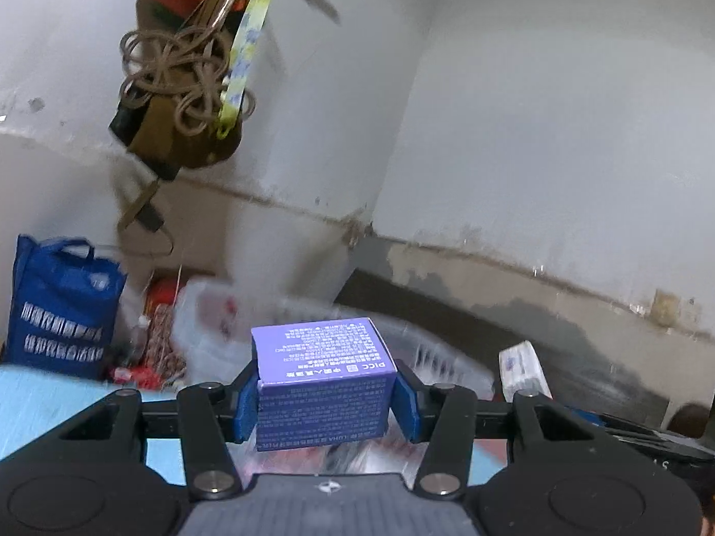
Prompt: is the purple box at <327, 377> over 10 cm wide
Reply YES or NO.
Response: NO

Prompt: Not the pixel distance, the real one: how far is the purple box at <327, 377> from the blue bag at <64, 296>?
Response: Somewhere around 73.9 cm.

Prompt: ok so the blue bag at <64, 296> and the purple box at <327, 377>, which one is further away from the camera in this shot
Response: My answer is the blue bag.

